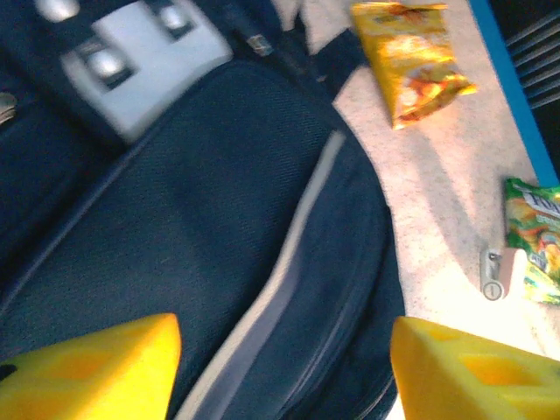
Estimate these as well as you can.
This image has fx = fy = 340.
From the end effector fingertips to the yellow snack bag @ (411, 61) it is 38.6 cm.
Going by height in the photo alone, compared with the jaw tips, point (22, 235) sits higher.
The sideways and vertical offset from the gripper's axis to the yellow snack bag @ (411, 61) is 14.2 cm to the right and 4.8 cm up.
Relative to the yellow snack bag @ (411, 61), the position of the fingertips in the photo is lower.
